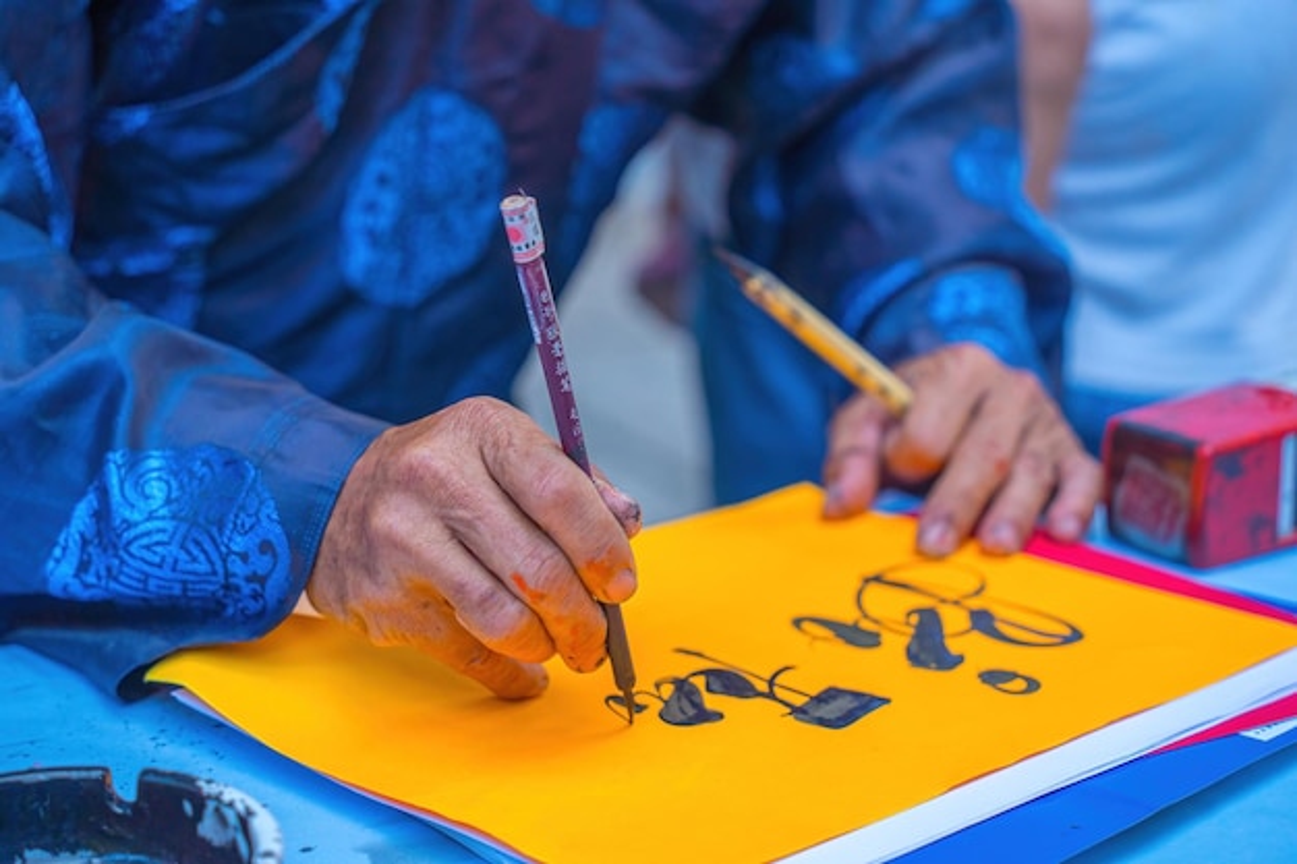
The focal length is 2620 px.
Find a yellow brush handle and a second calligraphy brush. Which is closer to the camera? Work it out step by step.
Yellow brush handle: at (829, 342), depth ~ 117.0 cm
Second calligraphy brush: at (562, 390), depth ~ 87.4 cm
Depths: 87.4 < 117.0
Answer: second calligraphy brush
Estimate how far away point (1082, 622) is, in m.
0.983
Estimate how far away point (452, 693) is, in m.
0.926
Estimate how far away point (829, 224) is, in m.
1.311
